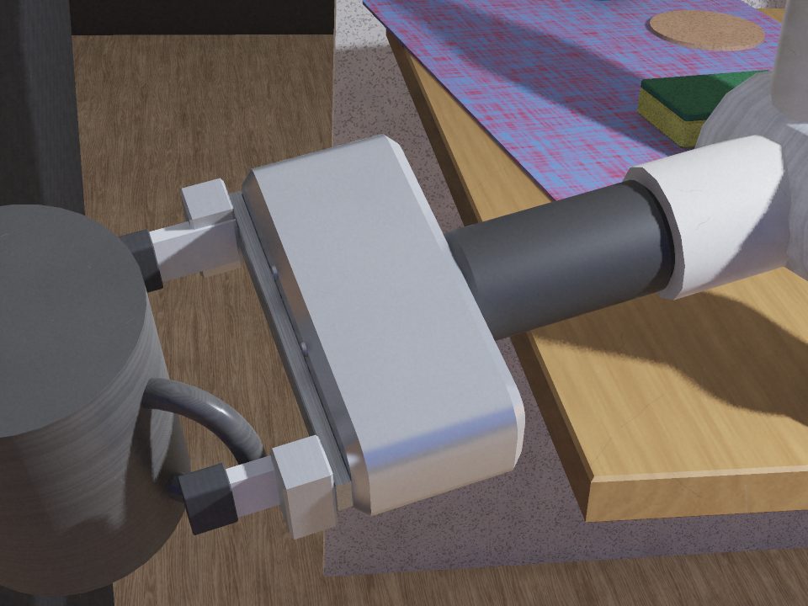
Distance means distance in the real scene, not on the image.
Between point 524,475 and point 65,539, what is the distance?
1.542m

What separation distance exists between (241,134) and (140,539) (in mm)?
2993

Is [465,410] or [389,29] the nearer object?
[465,410]

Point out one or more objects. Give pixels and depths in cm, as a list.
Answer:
- coaster (707, 30): 121.5 cm

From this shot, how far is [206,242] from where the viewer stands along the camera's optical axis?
19.77 inches

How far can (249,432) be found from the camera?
0.440m

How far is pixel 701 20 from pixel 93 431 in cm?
94.5

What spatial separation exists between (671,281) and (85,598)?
821 millimetres

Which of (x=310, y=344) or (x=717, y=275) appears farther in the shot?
(x=717, y=275)

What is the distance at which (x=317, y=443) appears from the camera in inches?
17.20

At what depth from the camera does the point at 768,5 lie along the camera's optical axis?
5.448 feet

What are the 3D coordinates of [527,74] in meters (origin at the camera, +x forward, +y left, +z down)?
(1.109, -0.099, -0.183)

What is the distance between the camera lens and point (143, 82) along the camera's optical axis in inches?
145.41

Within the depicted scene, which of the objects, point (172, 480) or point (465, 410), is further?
point (172, 480)

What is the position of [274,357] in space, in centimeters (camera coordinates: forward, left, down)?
(251.3, 23.4, 9.8)

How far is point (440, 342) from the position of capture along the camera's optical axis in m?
0.453

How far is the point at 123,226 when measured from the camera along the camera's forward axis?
2.943 m

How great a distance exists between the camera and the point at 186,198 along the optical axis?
49.7cm
